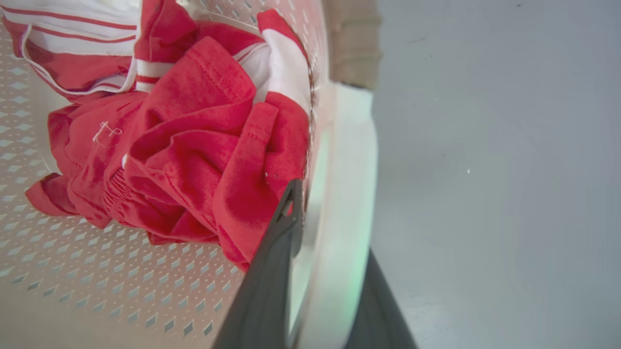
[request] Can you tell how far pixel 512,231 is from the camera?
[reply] 222 millimeters
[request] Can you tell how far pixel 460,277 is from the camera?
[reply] 237 millimeters
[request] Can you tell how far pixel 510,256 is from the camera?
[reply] 228 millimeters
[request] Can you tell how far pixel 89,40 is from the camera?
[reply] 185 millimeters
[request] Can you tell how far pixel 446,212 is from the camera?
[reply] 223 millimeters
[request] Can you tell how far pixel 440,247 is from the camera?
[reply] 231 millimeters
